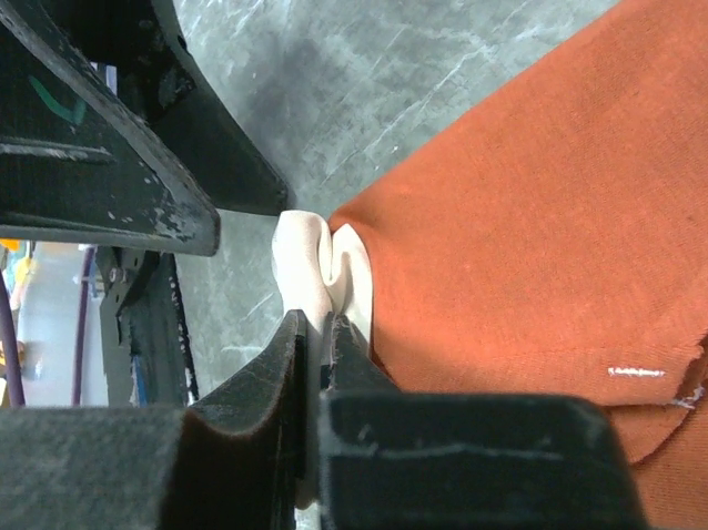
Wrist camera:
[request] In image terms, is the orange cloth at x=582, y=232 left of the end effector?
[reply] nope
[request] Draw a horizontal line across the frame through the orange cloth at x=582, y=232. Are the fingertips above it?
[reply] nope
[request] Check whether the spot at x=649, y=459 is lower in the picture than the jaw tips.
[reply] yep
